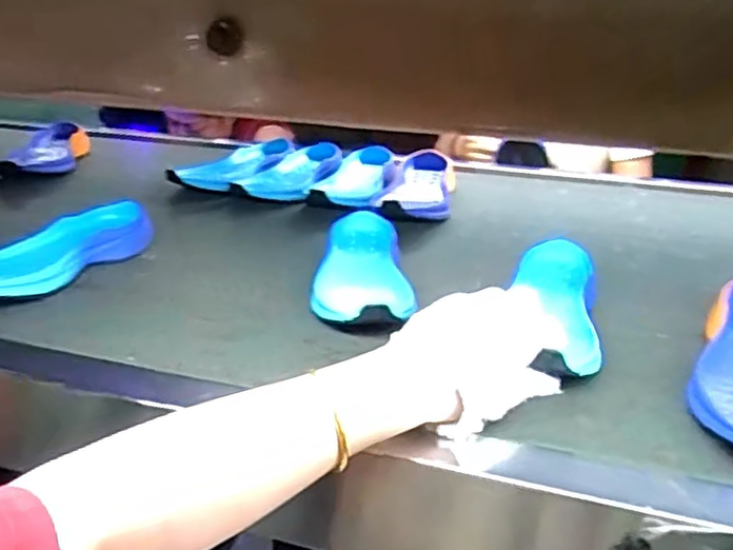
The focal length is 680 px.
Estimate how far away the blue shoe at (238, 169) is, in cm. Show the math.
Opposite edges: (171, 182), (294, 145)
True size across the line of sight ≈ 18.8 cm
Apparent size = √((294 - 171)² + (182 - 145)²) = 128 px
Distance = focal length × true size / apparent size = 680 × 18.8 / 128 = 99.9 cm
